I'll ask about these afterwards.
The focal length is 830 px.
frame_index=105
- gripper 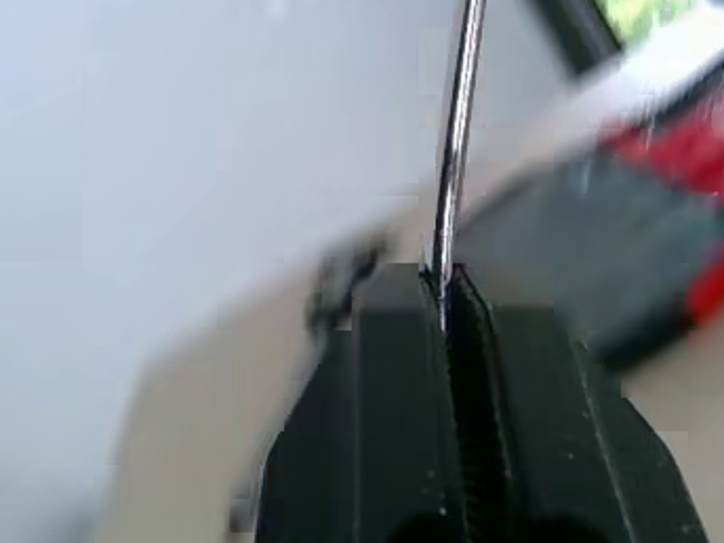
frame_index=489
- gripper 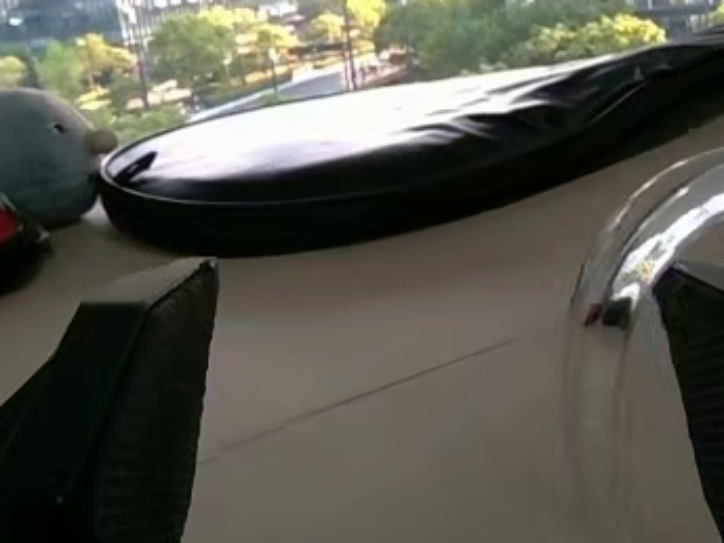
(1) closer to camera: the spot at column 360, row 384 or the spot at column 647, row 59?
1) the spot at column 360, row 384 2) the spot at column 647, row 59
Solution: 1) the spot at column 360, row 384
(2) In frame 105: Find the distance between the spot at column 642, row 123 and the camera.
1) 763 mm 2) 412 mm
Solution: 2) 412 mm
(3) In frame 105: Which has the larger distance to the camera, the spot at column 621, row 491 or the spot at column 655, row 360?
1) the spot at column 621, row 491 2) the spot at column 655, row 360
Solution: 2) the spot at column 655, row 360
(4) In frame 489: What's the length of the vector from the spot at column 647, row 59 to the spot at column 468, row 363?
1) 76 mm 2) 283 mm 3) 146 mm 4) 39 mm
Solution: 2) 283 mm
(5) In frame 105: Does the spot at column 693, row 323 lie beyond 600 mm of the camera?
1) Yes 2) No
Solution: 2) No
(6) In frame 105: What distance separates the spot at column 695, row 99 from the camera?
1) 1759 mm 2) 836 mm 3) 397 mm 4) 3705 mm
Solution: 3) 397 mm
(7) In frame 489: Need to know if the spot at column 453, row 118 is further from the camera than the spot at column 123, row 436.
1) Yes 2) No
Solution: 1) Yes
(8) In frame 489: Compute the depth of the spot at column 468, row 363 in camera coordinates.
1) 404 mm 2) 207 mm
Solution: 2) 207 mm
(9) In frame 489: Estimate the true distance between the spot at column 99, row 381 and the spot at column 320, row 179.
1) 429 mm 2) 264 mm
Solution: 2) 264 mm
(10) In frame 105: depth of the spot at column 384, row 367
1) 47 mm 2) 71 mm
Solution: 2) 71 mm
